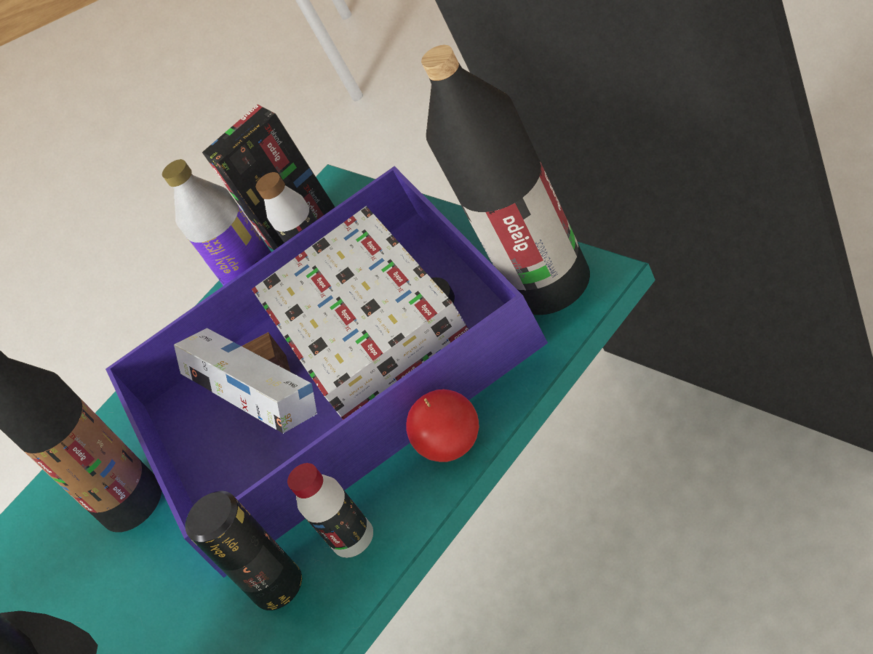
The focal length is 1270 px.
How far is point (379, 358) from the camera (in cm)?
124.1
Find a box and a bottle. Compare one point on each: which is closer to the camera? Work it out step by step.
Box: pixel (259, 158), depth ≈ 147.6 cm
Bottle: pixel (330, 511), depth ≈ 116.6 cm
Compare the depths: 116.6 < 147.6
Answer: bottle
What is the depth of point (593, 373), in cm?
221.3
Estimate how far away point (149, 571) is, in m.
1.307
